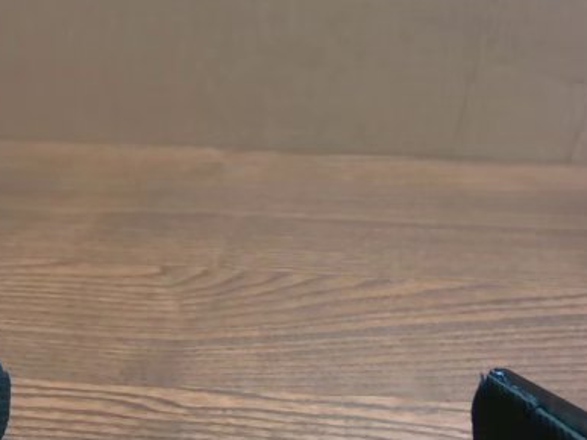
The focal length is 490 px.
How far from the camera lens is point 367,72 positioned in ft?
1.881

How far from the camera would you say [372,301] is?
1.253 ft

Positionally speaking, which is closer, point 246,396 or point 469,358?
point 246,396

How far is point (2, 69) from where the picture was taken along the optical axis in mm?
551

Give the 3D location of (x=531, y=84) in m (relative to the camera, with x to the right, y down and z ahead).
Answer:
(0.273, -0.157, 0.591)

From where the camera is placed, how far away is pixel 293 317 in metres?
0.359

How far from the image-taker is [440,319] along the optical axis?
14.62 inches

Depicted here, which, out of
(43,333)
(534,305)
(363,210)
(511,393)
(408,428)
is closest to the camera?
(511,393)

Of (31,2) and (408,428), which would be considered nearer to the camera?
(408,428)

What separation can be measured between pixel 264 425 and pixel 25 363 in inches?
6.16

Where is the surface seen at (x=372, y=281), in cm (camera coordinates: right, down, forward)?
(6.2, 4.9, 40.3)

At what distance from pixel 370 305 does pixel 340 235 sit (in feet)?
0.312

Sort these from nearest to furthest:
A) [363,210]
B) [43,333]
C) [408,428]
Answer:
[408,428]
[43,333]
[363,210]

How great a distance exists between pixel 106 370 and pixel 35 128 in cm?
41.6

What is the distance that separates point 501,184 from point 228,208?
31.3 centimetres

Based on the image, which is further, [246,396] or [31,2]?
[31,2]

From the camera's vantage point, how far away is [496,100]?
1.965 ft

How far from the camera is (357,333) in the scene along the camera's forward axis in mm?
351

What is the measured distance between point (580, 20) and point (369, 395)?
490 millimetres

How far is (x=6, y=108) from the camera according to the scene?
1.893 ft

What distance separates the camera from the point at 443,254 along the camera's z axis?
44.6 cm

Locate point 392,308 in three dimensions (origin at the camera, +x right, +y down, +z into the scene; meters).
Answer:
(0.072, 0.066, 0.377)

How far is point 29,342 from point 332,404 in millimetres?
201
